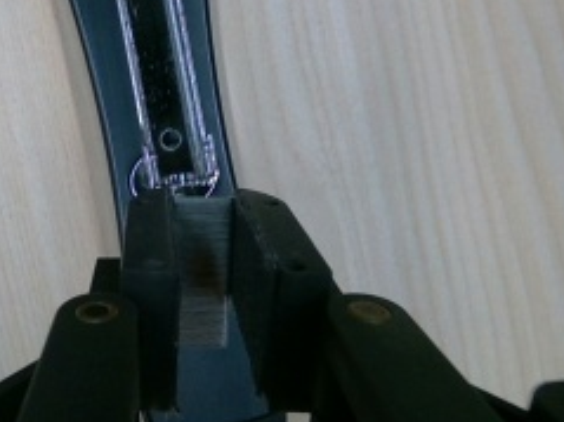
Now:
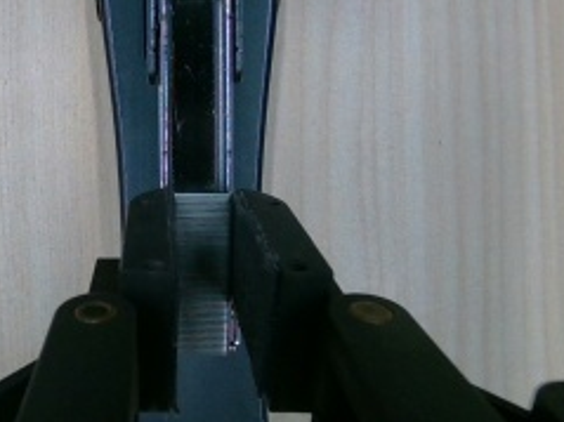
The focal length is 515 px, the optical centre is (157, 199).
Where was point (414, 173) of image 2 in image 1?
[344, 41]
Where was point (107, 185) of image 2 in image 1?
[80, 95]
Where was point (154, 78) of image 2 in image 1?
out of view
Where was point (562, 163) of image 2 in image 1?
[465, 13]
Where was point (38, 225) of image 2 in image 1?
[25, 141]
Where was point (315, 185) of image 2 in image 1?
[262, 65]
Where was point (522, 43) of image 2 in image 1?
out of view
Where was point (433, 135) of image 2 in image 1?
[354, 5]
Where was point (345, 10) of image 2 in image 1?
out of view
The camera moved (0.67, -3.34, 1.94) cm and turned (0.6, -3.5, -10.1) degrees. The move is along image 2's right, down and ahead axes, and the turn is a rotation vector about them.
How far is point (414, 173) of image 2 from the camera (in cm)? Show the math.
Match in image 1: (344, 41)
Lens distortion: small
With the camera's turn undone = (344, 41) rotated by (-0.6, 3.5, 10.1) degrees = (405, 82)
Shift in y = 82 - 173 = -91 px
Pixels from centre = 82 - 199 = -117 px
Depth = (focal length · move down - pixels from centre · move ahead) / shift = (515 · (-3.34) - (-117) · 1.94) / (-91) = (-1720.1 - (-226.98)) / (-91) = -1493.12 / (-91) = 16.4 cm
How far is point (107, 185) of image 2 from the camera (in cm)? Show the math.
Match in image 1: (80, 95)
Lens distortion: small
With the camera's turn undone = (80, 95) rotated by (-0.6, 3.5, 10.1) degrees = (131, 92)
Shift in y = 92 - 185 = -93 px
Pixels from centre = 92 - 199 = -107 px
Depth = (focal length · move down - pixels from centre · move ahead) / shift = (515 · (-3.34) - (-107) · 1.94) / (-93) = (-1720.1 - (-207.58)) / (-93) = -1512.52 / (-93) = 16.3 cm
